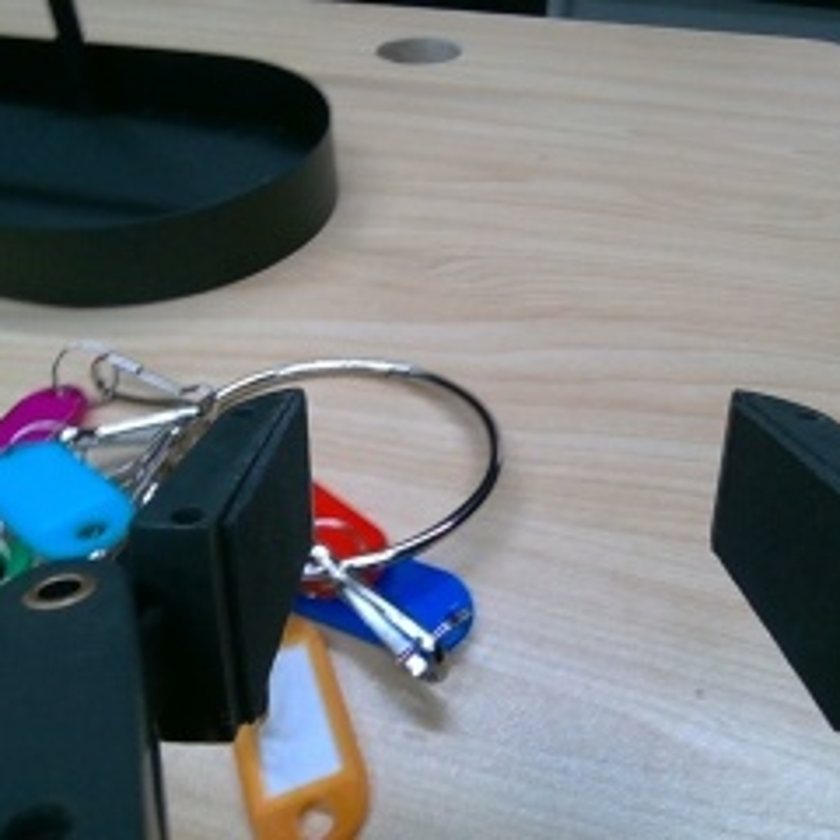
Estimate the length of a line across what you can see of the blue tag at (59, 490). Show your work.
Real span ≈ 2.0 cm
Opposite edges: (16, 534), (83, 467)
Span in pixels = sqrt((83 - 16)^2 + (534 - 467)^2) = 95 px
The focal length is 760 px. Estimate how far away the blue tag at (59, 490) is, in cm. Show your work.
Distance from the camera = focal length * real span / span in pixels = 760 * 2.0 / 95 = 16.0 cm
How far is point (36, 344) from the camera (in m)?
0.236
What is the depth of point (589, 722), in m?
0.149
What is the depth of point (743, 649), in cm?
16.1
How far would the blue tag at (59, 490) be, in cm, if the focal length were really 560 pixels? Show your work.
Distance from the camera = focal length * real span / span in pixels = 560 * 2.0 / 95 = 11.8 cm
